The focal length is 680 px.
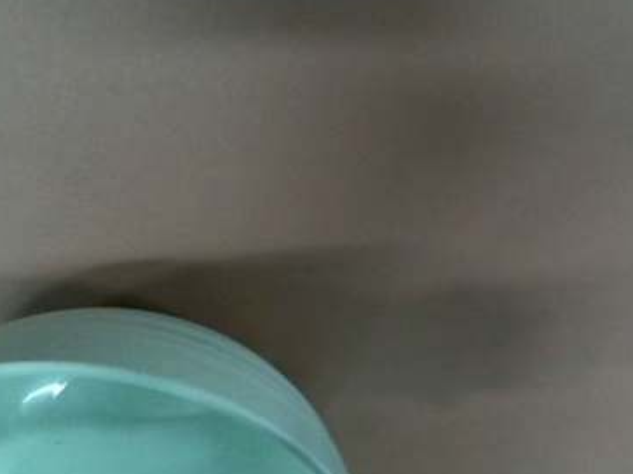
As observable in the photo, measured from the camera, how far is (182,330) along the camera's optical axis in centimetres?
16.6

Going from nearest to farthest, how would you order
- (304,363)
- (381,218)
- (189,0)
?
1. (189,0)
2. (381,218)
3. (304,363)

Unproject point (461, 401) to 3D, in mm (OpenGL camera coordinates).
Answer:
(45, -51, -205)

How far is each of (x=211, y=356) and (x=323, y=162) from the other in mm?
55

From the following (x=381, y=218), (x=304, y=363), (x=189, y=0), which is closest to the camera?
(x=189, y=0)

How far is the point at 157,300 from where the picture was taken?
191 millimetres

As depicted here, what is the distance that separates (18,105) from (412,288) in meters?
0.11

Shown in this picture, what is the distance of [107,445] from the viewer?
0.21m

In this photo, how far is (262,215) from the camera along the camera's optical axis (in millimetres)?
178

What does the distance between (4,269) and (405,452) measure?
131mm

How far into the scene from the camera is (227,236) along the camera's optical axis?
7.14 inches

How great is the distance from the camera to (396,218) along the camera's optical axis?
177mm

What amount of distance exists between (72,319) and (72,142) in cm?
4.4

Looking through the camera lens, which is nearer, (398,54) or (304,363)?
(398,54)

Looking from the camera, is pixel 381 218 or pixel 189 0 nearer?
pixel 189 0

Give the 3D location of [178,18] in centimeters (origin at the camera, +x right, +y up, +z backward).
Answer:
(-3.1, 4.9, -15.7)

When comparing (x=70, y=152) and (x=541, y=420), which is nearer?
(x=70, y=152)

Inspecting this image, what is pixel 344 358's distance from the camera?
0.20 metres

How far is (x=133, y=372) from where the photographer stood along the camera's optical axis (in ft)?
0.46

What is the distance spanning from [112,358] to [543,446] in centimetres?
14.2

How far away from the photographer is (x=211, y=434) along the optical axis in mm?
206

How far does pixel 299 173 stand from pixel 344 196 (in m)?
0.01

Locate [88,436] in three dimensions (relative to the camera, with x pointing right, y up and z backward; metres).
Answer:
(-0.068, -0.060, -0.207)
